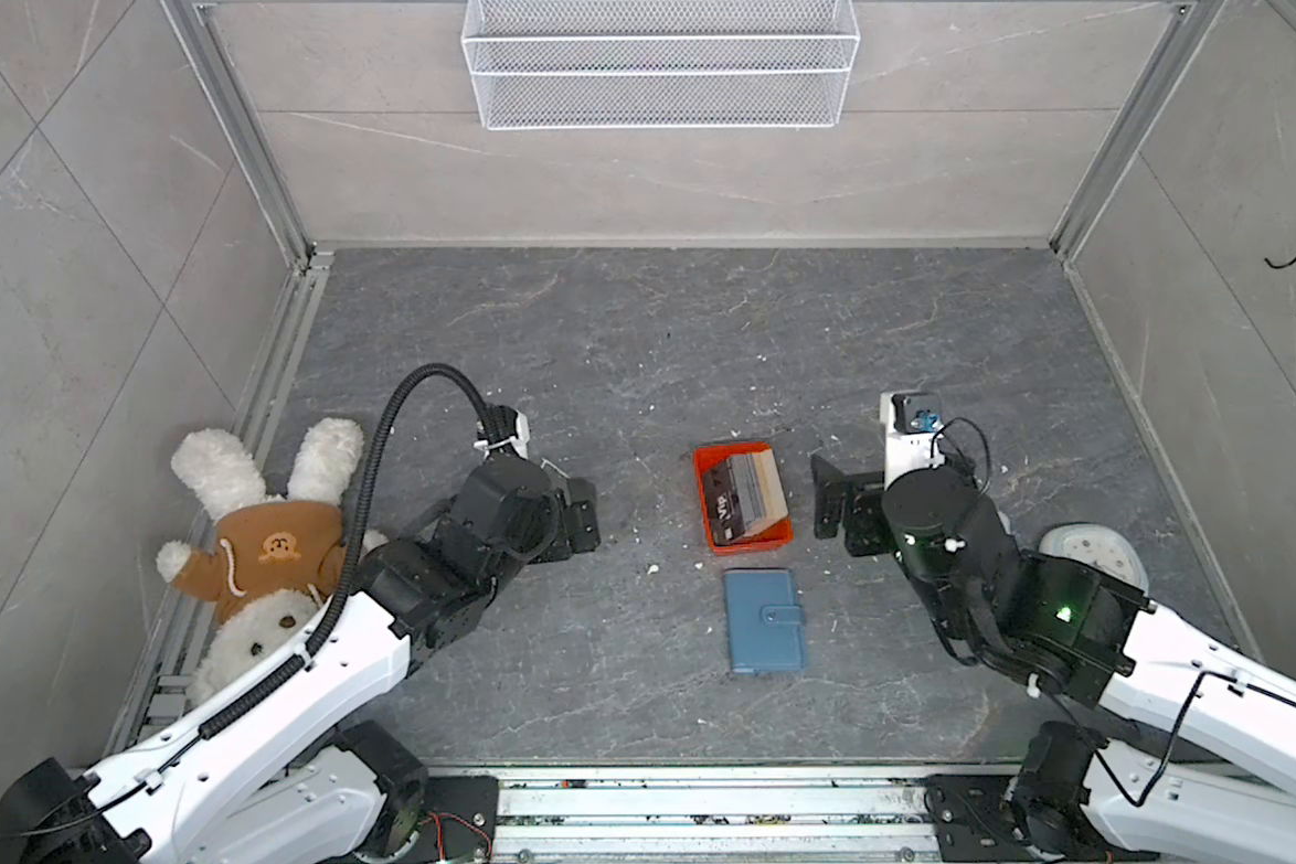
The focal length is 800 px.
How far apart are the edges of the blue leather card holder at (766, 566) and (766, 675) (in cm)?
11.4
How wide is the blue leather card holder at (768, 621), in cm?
8.7
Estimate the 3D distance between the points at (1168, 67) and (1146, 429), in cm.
47.1
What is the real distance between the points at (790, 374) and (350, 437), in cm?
56.0
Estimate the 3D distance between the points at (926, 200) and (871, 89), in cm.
23.3
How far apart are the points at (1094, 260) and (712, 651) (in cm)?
85.5
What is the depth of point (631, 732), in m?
0.802
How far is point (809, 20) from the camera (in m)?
0.948
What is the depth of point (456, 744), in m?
0.795
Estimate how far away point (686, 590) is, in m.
0.894
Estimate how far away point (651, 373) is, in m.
1.082
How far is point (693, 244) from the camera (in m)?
1.256
